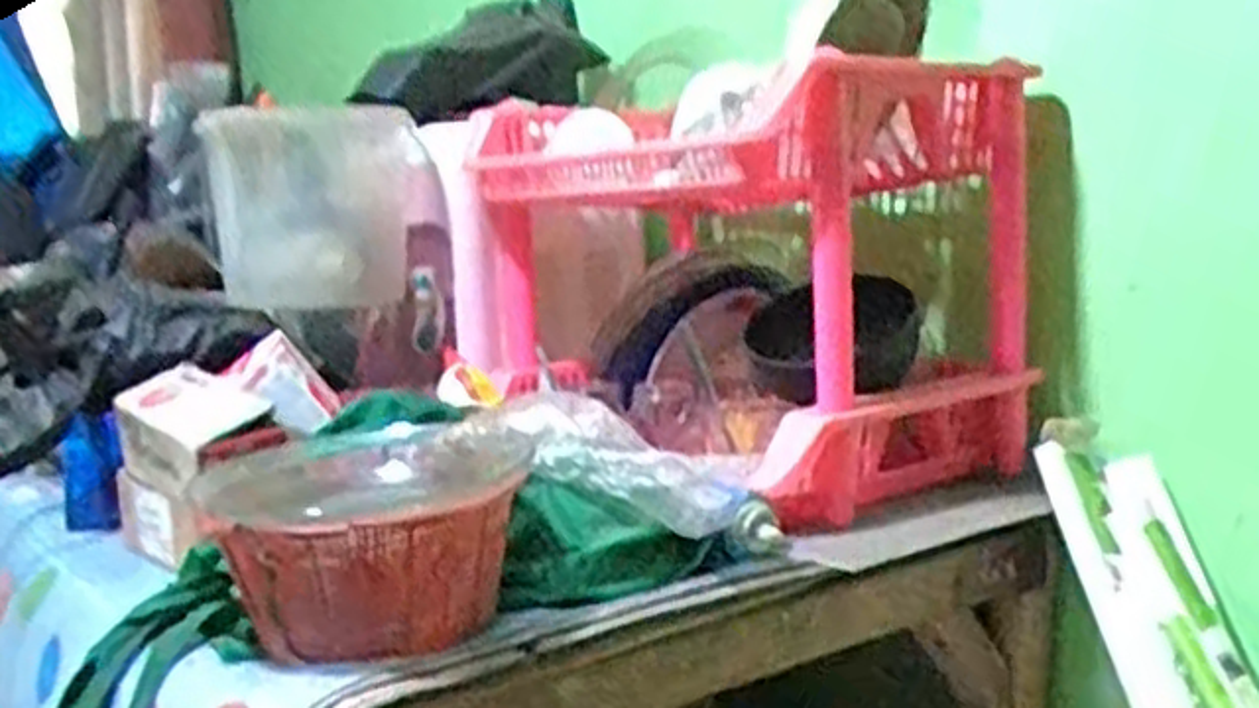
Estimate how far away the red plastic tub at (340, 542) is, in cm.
77.8
